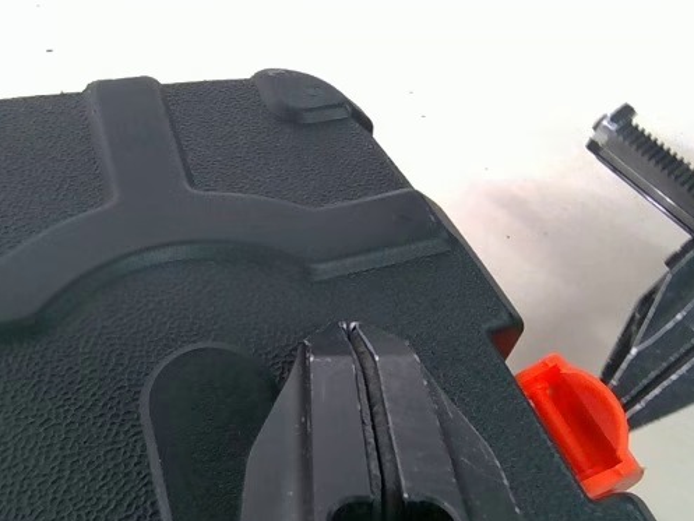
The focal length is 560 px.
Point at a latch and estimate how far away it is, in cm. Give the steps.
Location: (574, 423)
Edge pixels: (547, 357), (626, 490)
Size in pixels = √((626 − 547)² + (490 − 357)²) = 155 px
Actual size ≈ 3.1 cm
Distance = focal length × actual size ÷ size in pixels = 560 × 3.1 ÷ 155 = 11.2 cm
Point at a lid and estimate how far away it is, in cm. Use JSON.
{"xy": [66, 398], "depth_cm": 9.7}
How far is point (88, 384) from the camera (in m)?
0.100
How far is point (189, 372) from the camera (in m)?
0.095
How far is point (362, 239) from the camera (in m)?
0.117
